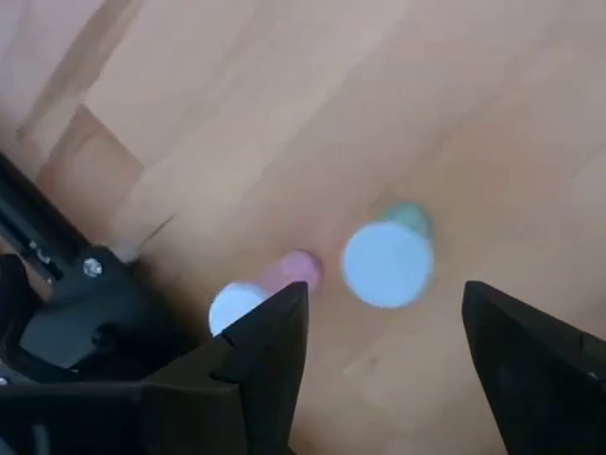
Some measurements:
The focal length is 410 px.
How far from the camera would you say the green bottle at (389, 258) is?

0.123 meters.

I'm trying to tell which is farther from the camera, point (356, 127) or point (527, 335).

Point (356, 127).

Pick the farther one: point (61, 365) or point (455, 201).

Point (61, 365).

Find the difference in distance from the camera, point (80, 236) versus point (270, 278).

0.068 meters.

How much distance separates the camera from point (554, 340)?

0.067 meters.

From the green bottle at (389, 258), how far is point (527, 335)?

0.057 meters.

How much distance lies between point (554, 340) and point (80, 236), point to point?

0.243 meters.

